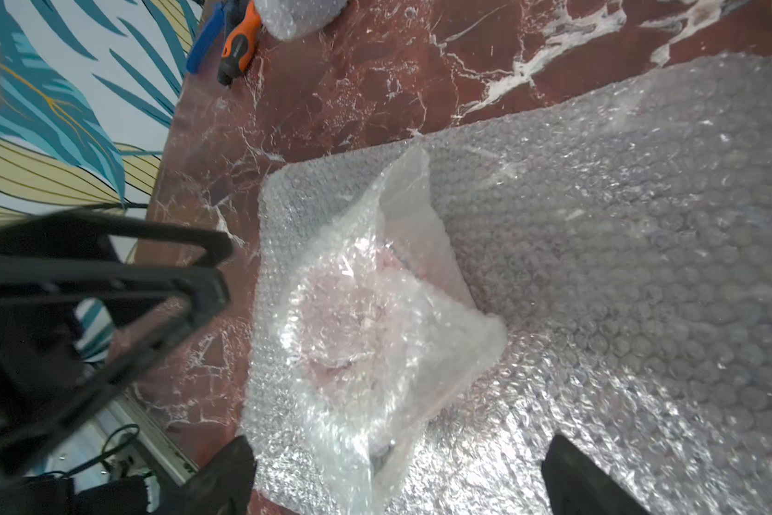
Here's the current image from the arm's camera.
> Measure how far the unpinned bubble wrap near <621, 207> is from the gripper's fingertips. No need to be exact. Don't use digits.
nineteen centimetres
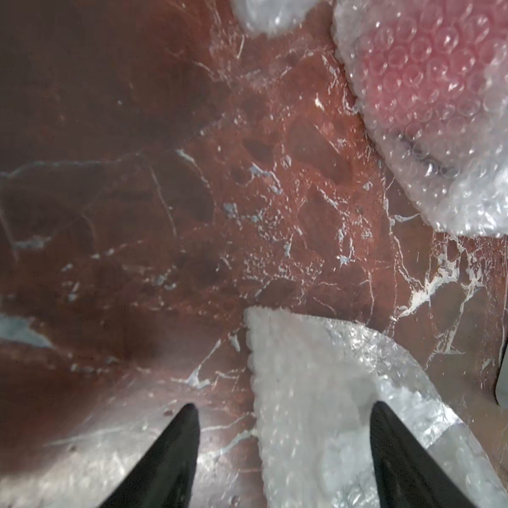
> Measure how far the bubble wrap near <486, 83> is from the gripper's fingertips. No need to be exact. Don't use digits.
fourteen centimetres
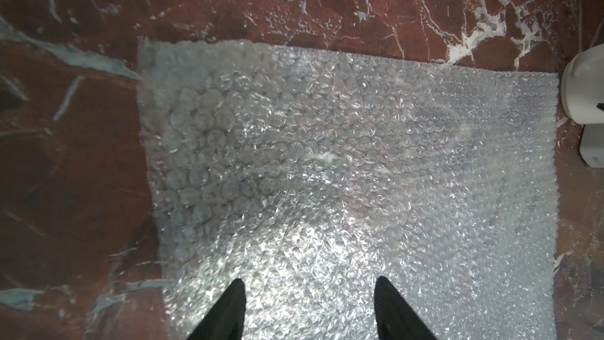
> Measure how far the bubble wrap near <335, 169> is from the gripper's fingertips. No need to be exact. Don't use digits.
eight centimetres
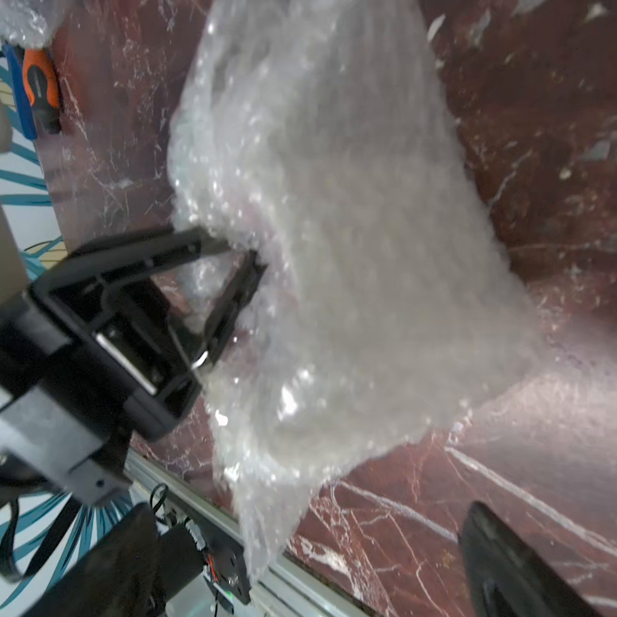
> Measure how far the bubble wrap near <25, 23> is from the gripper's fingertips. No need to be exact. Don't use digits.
thirty-eight centimetres
